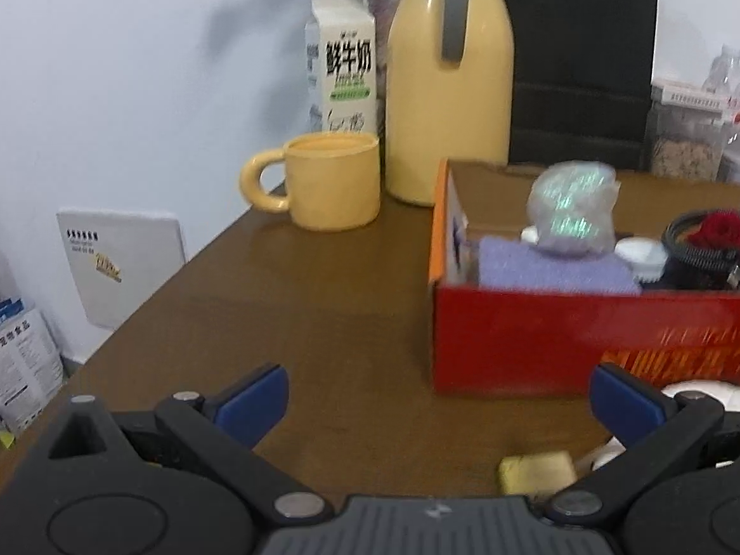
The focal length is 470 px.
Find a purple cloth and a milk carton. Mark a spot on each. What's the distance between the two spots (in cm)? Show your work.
Purple cloth: pixel (507, 265), depth ≈ 28.9 cm
Milk carton: pixel (342, 28), depth ≈ 51.9 cm
Offset in the image plane ≈ 31.9 cm
Depth offset = 51.9 - 28.9 = 23.0 cm
Distance = √(offset in the image plane² + depth offset²) = √(31.9² + 23.0²) = 39.3 cm
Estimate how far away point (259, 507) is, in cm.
5.8
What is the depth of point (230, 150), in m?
0.79
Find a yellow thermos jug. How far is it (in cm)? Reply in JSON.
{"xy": [451, 33], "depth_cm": 40.8}
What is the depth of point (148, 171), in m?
0.83
